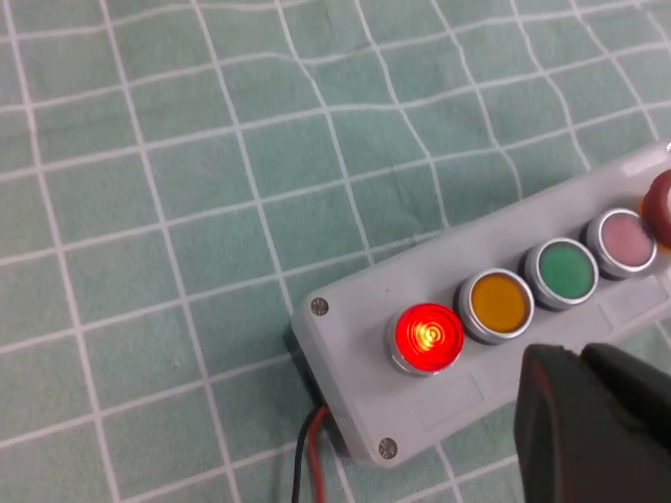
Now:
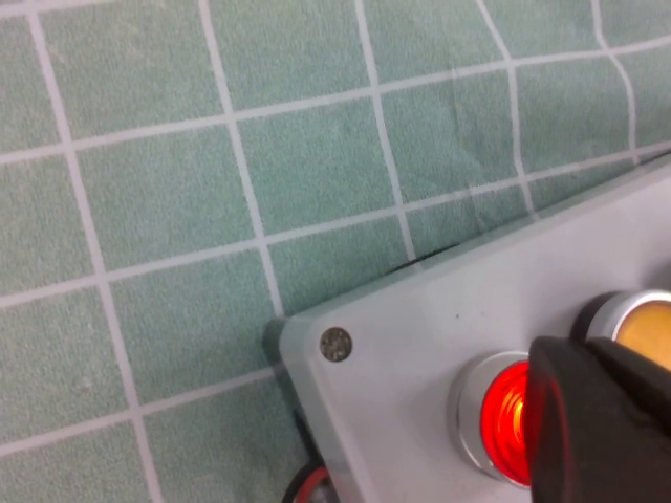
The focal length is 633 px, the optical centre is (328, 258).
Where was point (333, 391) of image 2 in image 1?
[318, 329]
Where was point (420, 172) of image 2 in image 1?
[379, 228]
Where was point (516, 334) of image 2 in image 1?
[421, 298]
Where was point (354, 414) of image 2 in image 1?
[330, 341]
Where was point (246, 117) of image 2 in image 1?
[268, 201]
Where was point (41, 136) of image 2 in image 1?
[147, 219]
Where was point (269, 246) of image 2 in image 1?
[285, 277]
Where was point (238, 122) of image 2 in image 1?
[263, 204]
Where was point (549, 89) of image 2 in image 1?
[460, 174]
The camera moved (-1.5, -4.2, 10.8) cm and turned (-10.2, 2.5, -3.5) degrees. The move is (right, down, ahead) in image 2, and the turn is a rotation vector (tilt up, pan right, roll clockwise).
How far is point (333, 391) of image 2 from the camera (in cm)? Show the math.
Same point in image 1: (318, 329)
Lens distortion: small
Without the rotation = (318, 329) rotated by (10.2, -2.5, 3.5) degrees = (290, 214)
Parallax in y = 214 - 391 = -177 px
Pixels from centre = 214 - 258 = -44 px
Depth = (focal length * move down - pixels from centre * move ahead) / parallax = (633 * (-4.2) - (-44) * 10.8) / (-177) = (-2658.6 - (-475.2)) / (-177) = -2183.4 / (-177) = 12.3 cm
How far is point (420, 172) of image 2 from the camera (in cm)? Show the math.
Same point in image 1: (379, 228)
Lens distortion: small
Without the rotation = (379, 228) rotated by (10.2, -2.5, 3.5) degrees = (357, 116)
Parallax in x = 357 - 420 = -63 px
Pixels from centre = 357 - 328 = 29 px
Depth = (focal length * move right - pixels from centre * move ahead) / parallax = (633 * (-1.5) - 29 * 10.8) / (-63) = (-949.5 - 313.2) / (-63) = -1262.7 / (-63) = 20.0 cm
